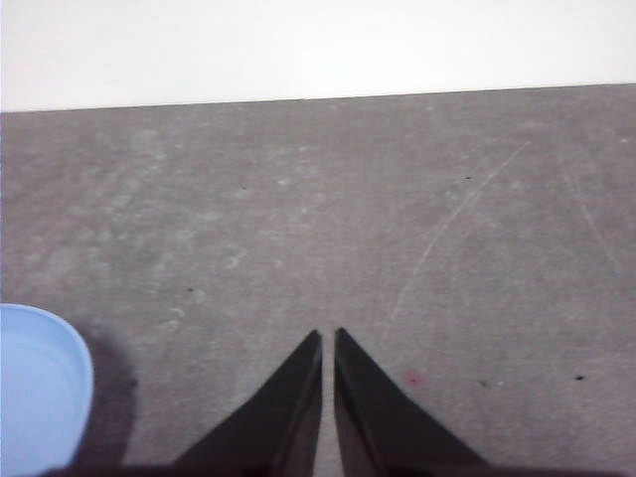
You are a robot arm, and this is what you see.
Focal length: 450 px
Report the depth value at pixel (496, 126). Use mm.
569 mm
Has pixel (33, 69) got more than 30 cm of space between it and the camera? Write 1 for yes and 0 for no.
1
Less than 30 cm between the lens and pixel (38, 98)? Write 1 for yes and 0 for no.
0
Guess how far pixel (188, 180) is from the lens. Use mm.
478 mm
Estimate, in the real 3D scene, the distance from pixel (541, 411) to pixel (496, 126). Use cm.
42.0 cm
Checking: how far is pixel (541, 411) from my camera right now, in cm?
23.4 cm
